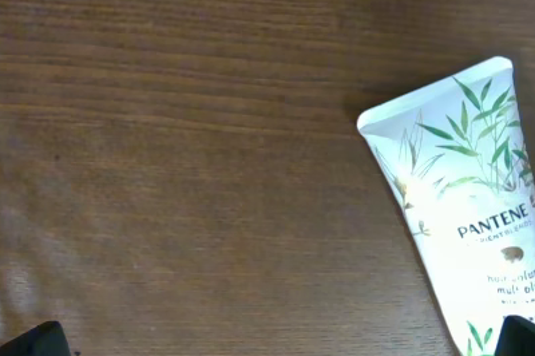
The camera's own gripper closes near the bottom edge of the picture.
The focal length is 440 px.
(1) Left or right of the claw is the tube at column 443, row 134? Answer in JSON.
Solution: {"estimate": "right"}
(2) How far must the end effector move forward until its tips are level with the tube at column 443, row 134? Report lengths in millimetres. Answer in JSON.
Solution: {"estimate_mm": 120}
